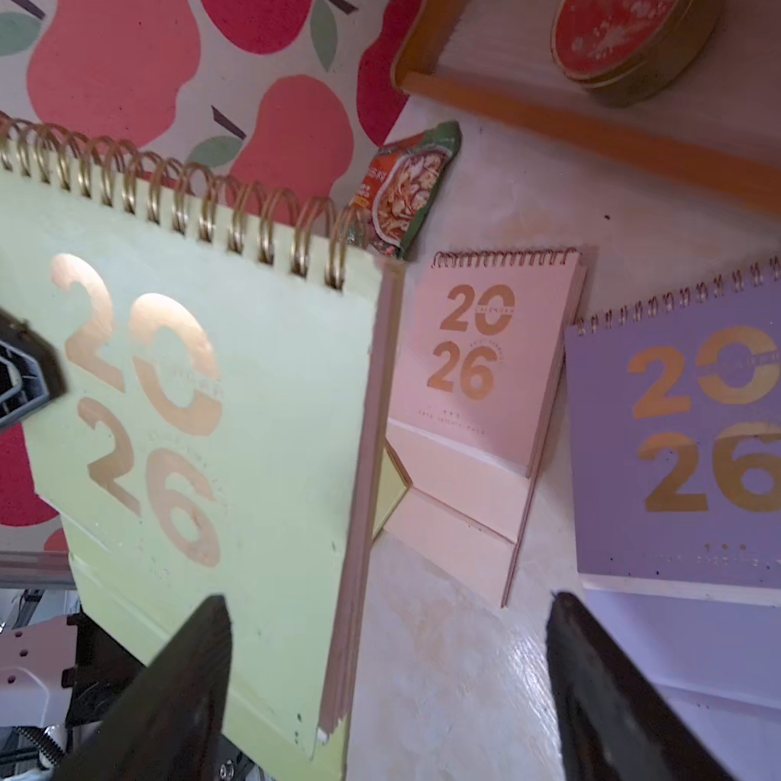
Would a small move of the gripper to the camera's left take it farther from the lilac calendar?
yes
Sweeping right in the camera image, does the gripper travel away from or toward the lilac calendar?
toward
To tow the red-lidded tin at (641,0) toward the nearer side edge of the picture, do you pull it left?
no
